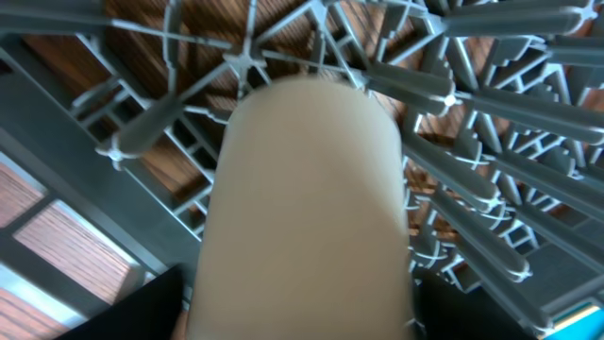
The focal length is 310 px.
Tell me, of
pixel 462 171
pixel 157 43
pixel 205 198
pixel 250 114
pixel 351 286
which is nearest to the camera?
pixel 351 286

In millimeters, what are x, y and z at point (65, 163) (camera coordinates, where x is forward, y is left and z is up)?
(145, 113, 3)

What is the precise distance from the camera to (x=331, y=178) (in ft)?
0.269

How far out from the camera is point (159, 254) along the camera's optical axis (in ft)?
0.548

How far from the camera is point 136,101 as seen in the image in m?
0.171

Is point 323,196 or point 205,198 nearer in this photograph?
point 323,196

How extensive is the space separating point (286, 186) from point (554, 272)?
263 millimetres

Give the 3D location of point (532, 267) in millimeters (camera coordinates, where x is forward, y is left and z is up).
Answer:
(246, -187, -78)

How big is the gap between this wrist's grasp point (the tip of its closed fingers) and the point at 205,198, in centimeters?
12.1

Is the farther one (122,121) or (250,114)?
(122,121)

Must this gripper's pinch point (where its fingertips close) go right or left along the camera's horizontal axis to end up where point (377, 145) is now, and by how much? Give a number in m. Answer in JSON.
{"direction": "right", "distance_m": 0.025}

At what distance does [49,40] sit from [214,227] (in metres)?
0.159

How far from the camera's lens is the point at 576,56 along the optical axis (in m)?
0.177

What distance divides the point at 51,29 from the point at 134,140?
8.0cm

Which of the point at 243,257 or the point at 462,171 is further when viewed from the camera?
the point at 462,171

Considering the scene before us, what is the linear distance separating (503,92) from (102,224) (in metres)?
0.228

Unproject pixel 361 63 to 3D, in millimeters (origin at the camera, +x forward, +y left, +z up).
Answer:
(175, -34, 61)

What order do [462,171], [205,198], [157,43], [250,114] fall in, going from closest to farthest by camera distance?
[250,114] < [462,171] < [157,43] < [205,198]

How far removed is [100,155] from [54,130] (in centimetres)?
2.4

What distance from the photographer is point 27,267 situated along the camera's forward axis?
0.357 ft

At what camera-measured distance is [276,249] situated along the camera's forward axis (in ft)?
0.237

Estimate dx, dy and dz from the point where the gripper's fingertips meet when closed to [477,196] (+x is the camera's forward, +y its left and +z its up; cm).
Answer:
(3.4, -7.5, 2.3)

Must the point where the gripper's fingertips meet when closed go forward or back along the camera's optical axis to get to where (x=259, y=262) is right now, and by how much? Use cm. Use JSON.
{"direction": "back", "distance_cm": 2.4}

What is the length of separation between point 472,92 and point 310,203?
16.3 cm

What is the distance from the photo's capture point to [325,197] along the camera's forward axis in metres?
0.079

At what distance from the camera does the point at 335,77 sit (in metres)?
0.175

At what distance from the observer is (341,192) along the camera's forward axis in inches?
3.17
